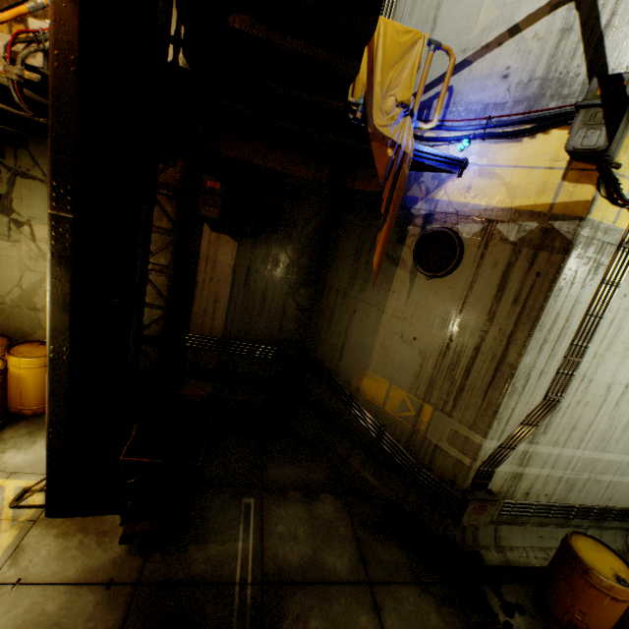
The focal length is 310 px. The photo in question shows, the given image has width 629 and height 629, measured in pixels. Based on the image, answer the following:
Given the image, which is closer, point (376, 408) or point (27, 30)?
point (27, 30)

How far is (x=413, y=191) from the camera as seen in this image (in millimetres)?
5496

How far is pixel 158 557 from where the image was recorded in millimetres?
4074

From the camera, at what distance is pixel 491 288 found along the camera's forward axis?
15.3 feet

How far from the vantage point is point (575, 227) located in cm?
398

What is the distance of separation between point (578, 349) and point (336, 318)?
4.04m

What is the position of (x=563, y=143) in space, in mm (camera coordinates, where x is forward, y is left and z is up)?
(4043, -3203, 2192)

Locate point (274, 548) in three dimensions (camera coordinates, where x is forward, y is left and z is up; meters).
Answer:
(4.54, 0.57, -3.38)

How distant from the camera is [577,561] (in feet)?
13.7

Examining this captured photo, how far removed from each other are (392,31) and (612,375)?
19.5ft

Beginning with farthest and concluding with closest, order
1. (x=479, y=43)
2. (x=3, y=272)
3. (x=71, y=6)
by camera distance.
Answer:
1. (x=3, y=272)
2. (x=479, y=43)
3. (x=71, y=6)

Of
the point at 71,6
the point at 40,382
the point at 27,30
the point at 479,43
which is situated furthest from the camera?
the point at 40,382

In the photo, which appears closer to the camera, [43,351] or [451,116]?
[451,116]

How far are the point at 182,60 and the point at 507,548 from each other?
33.6ft

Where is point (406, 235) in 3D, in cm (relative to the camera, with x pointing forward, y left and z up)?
(561, -164, 141)

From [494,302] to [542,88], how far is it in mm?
2880

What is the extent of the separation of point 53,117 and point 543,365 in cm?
648

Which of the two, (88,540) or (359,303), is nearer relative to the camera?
(88,540)

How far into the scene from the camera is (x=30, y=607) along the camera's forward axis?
334cm

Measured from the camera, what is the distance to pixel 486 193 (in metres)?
4.68

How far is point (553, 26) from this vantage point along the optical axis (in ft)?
13.4

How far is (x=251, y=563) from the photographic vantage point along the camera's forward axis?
427cm

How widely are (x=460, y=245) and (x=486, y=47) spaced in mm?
2874
